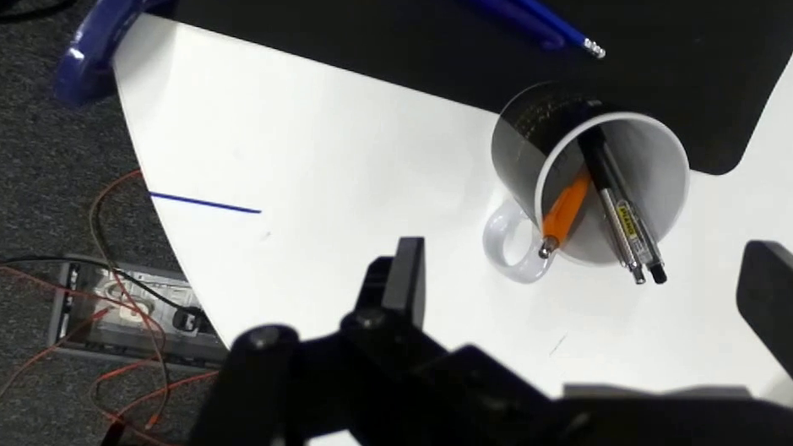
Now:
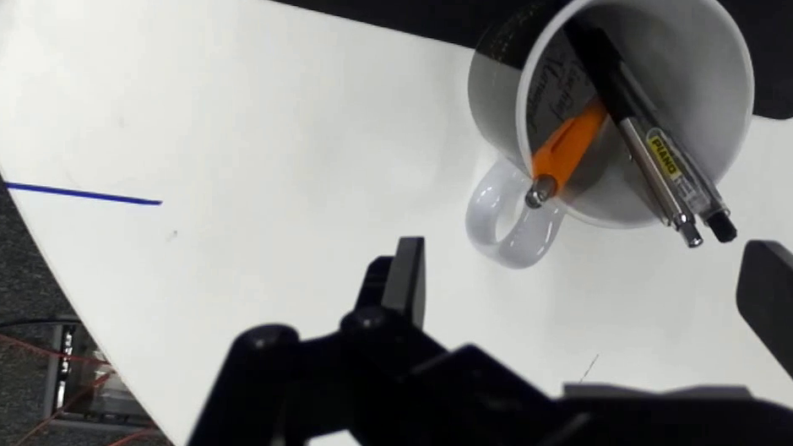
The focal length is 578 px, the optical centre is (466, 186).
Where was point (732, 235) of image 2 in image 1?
[664, 280]
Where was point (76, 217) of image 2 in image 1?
[198, 219]
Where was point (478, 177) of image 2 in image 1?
[492, 207]
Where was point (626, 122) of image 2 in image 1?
[604, 191]
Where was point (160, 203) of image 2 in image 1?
[260, 212]
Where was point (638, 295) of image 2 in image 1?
[598, 295]
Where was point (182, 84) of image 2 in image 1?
[285, 129]
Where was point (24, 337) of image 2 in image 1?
[33, 272]
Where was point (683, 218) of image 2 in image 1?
[635, 264]
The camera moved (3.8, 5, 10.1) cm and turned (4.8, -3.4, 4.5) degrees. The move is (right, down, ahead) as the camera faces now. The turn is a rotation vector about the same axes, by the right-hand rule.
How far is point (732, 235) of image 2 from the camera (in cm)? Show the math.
Match in image 1: (664, 280)
Lens distortion: small
With the camera's turn undone = (664, 280) rotated by (-4.8, 3.4, -4.5) degrees = (716, 315)
Disparity in y = 315 - 235 = 80 px
Pixels from centre = 315 - 186 = 129 px
Depth = (focal length * move down - pixels from centre * move ahead) / disparity = (578 * 5 - 129 * 10.1) / 80 = (2890 - 1302.9) / 80 = 1587.1 / 80 = 19.8 cm
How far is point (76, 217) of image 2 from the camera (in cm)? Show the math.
Match in image 1: (198, 219)
Lens distortion: small
With the camera's turn undone = (198, 219) rotated by (-4.8, 3.4, -4.5) degrees = (241, 286)
Disparity in x = 241 - 76 = 165 px
Pixels from centre = 241 - 466 = -225 px
Depth = (focal length * move right - pixels from centre * move ahead) / disparity = (578 * 3.8 - (-225) * 10.1) / 165 = (2196.4 - (-2272.5)) / 165 = 4468.9 / 165 = 27.1 cm
